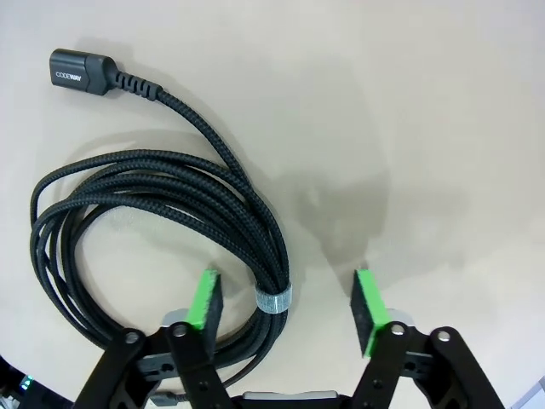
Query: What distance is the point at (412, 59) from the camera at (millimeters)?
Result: Approx. 106 mm
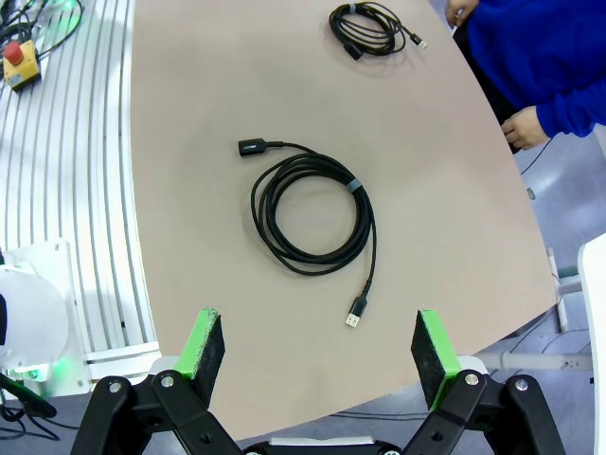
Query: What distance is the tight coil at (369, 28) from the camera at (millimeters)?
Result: Approx. 516 mm
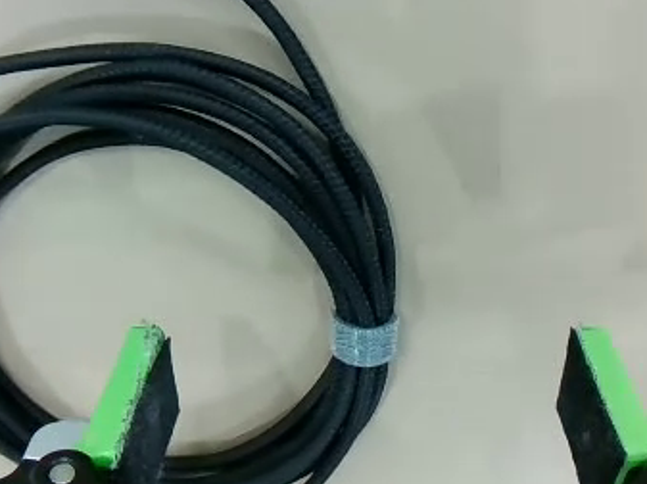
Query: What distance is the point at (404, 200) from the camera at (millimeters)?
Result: Approx. 175 mm
